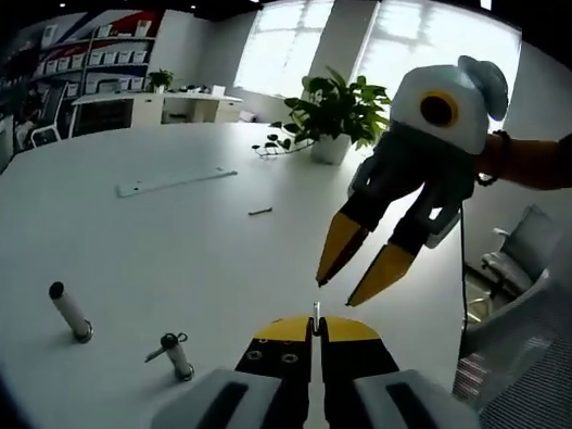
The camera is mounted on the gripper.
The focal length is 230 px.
range to the fitted cotter pin at (x=152, y=355) (mm) ... 114
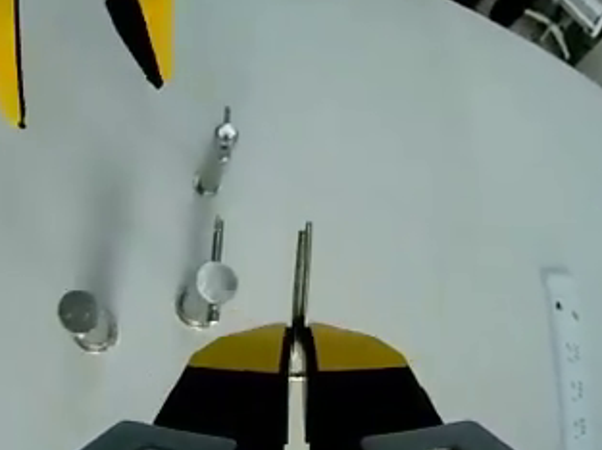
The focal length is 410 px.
range to the spot at pixel (x=474, y=150) (mm) ... 397
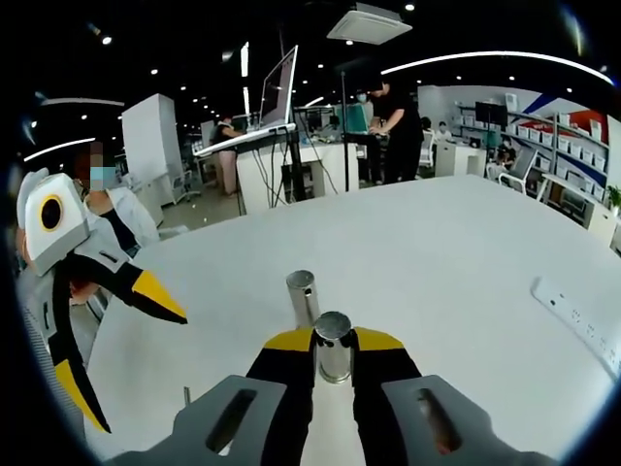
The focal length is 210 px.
range to the spot at pixel (x=454, y=160) (mm) ... 2503
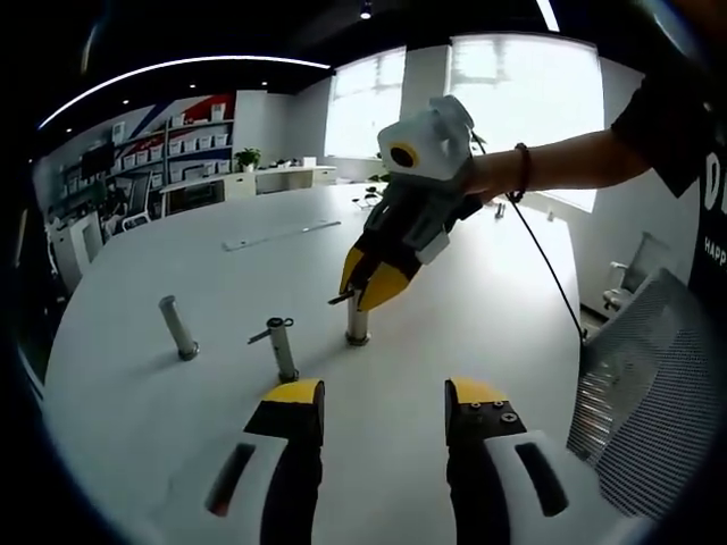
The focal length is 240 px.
range to the spot at pixel (x=552, y=218) (mm) ... 1244
